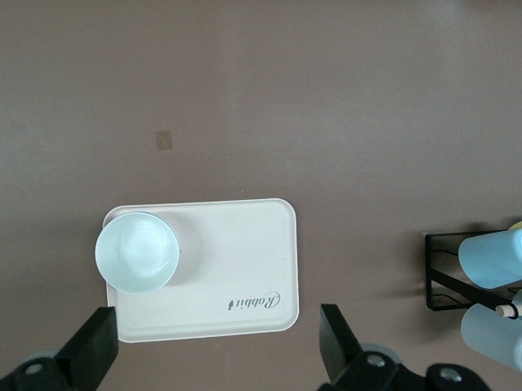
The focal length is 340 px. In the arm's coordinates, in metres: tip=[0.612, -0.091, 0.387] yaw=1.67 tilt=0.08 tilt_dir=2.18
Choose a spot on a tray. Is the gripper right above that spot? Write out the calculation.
Tray: pixel (234, 284)
Going straight down, the gripper lands at: (219, 209)
Gap right in the image ≈ 0.021 m
Gap up in the image ≈ -0.125 m
Image right, in the arm's axes = (cos(yaw), sin(yaw)) = (cos(1.67), sin(1.67)) = (-0.099, 0.995)
Image up, in the arm's axes = (-sin(yaw), cos(yaw)) = (-0.995, -0.099)
Move = gap right · image right + gap up · image up = 0.021 · (-0.099, 0.995) + (-0.125) · (-0.995, -0.099) = (0.122, 0.033) m
Target = tip + move = (0.612, -0.091) + (0.122, 0.033) = (0.734, -0.058) m
Distance to move = √(0.122² + 0.033²) = 0.126 m
Lined up (within 0.02 m)? 0.126 ≥ 0.02, so no
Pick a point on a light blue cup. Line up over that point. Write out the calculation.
Light blue cup: pixel (137, 249)
Going straight down, the gripper lands at: (219, 209)
Gap right in the image ≈ -0.129 m
Gap up in the image ≈ -0.056 m
Image right, in the arm's axes = (cos(yaw), sin(yaw)) = (cos(1.67), sin(1.67)) = (-0.099, 0.995)
Image up, in the arm's axes = (-sin(yaw), cos(yaw)) = (-0.995, -0.099)
Move = gap right · image right + gap up · image up = -0.129 · (-0.099, 0.995) + (-0.056) · (-0.995, -0.099) = (0.068, -0.123) m
Target = tip + move = (0.612, -0.091) + (0.068, -0.123) = (0.680, -0.214) m
Distance to move = √(0.068² + (-0.123)²) = 0.141 m
Lined up before moving (within 0.02 m)? 0.141 ≥ 0.02, so no
